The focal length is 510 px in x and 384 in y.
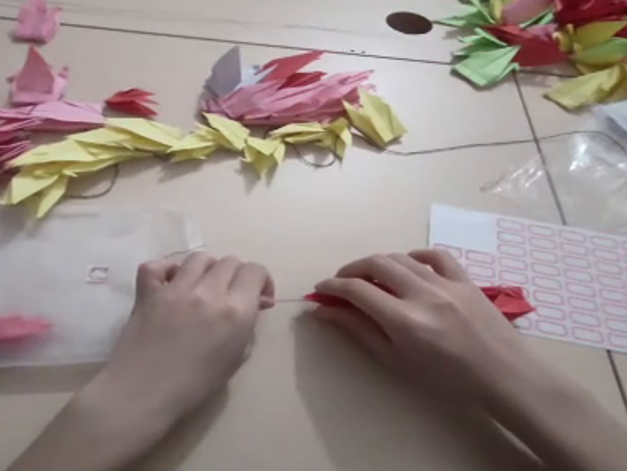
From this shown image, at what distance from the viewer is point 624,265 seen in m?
0.44

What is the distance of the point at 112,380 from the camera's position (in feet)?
0.85

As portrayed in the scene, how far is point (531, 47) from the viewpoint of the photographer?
519mm

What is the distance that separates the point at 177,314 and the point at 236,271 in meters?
0.05

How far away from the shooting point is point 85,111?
0.40 meters

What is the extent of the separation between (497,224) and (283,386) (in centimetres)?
23.7

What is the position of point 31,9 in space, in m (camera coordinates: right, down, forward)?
(-0.274, -0.288, 0.432)

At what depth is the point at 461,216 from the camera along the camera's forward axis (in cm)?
43.0

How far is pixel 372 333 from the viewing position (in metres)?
0.33

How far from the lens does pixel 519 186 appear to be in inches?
18.05

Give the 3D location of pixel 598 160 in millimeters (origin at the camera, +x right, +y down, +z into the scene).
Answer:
(256, -94, 494)

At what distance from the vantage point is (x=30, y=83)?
1.295 ft

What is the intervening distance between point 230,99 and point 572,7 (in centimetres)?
41.6

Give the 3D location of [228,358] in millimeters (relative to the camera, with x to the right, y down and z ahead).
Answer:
(-47, 84, 278)

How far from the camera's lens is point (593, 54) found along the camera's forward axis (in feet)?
1.79
